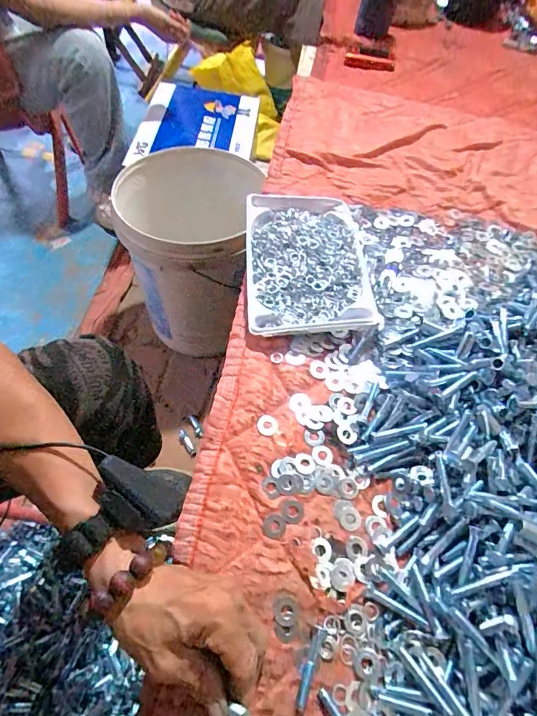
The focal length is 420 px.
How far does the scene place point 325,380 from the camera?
48.6 cm

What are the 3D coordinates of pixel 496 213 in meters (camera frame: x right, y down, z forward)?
(0.348, -0.220, 0.644)

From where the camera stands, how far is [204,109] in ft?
3.29

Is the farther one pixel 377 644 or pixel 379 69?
pixel 379 69

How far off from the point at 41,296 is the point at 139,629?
1.10 m

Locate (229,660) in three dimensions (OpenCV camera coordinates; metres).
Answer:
(-0.027, 0.215, 0.304)

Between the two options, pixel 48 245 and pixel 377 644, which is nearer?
pixel 377 644

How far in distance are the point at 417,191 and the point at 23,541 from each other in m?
0.89

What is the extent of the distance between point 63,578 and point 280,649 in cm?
52.5

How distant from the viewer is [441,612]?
348mm

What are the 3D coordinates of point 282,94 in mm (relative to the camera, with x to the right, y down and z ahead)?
(40, -743, 1186)

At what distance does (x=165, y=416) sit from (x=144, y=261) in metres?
0.36

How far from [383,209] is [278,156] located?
18.2 centimetres

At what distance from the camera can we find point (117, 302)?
106.8 cm

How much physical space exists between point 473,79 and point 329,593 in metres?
0.89

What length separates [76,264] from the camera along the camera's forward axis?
115.3 cm

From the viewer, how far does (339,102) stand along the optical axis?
28.63 inches

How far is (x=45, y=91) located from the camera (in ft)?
3.00

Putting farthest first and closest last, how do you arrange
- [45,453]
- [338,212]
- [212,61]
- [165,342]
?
1. [212,61]
2. [165,342]
3. [338,212]
4. [45,453]

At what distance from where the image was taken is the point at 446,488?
395mm

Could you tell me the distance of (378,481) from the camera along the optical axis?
431mm

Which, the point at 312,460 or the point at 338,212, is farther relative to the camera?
the point at 338,212

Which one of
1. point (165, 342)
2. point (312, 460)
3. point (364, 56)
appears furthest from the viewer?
point (165, 342)
